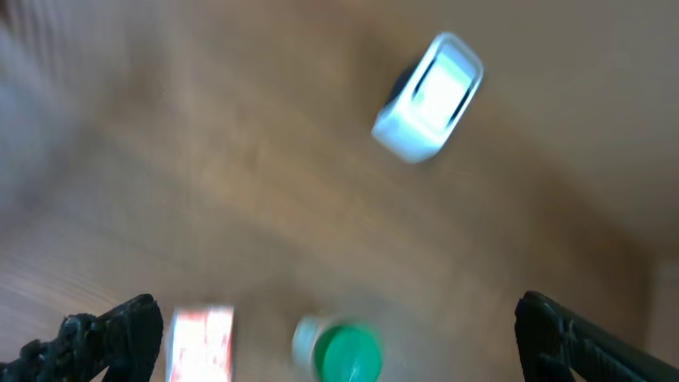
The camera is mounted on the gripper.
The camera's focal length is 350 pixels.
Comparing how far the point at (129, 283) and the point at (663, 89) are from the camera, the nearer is the point at (129, 283).
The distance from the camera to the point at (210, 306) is 34.7 cm.
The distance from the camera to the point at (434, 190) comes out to 51.4 cm.
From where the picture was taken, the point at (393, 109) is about 43.3 cm away.
